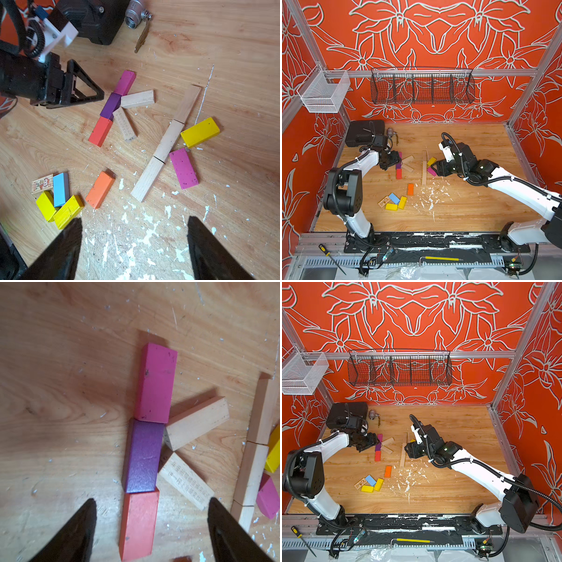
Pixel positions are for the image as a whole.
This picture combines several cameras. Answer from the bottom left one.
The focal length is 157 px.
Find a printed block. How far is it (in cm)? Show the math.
Pixel: (184, 480)
Opposite edges: (175, 488), (192, 469)
Apparent size = √((192 − 175)² + (488 − 469)²) = 25 px
Actual size ≈ 2.4 cm
Distance = focal length × actual size ÷ apparent size = 157 × 2.4 ÷ 25 = 15.1 cm
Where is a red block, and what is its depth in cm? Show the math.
Pixel: (139, 524)
Opposite edges: (121, 522), (154, 526)
Apparent size = √((154 − 121)² + (526 − 522)²) = 33 px
Actual size ≈ 3.2 cm
Distance = focal length × actual size ÷ apparent size = 157 × 3.2 ÷ 33 = 15.2 cm
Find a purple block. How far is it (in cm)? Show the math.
Pixel: (144, 456)
Opposite edges: (137, 492), (148, 422)
Apparent size = √((148 − 137)² + (492 − 422)²) = 71 px
Actual size ≈ 6.0 cm
Distance = focal length × actual size ÷ apparent size = 157 × 6.0 ÷ 71 = 13.3 cm
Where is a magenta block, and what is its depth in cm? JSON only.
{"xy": [155, 384], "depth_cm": 13.4}
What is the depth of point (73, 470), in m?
0.129
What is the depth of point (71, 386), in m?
0.121
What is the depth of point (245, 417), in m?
0.201
